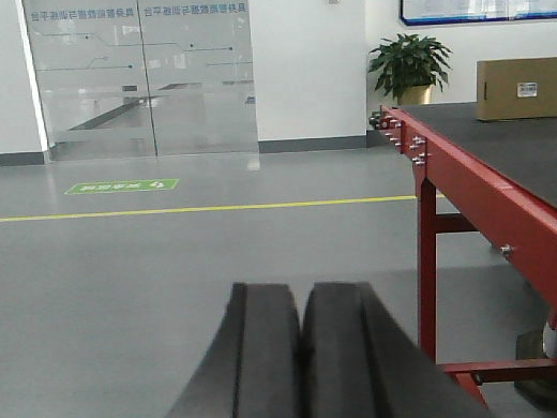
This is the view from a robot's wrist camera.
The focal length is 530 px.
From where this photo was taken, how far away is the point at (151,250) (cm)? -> 261.2 cm
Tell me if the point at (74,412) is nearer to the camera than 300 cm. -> yes
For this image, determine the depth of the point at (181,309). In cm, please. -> 204.5 cm
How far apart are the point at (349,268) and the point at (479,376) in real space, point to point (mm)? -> 890 mm
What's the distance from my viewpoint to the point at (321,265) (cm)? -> 231.9 cm
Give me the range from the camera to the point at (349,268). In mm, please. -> 2278 mm
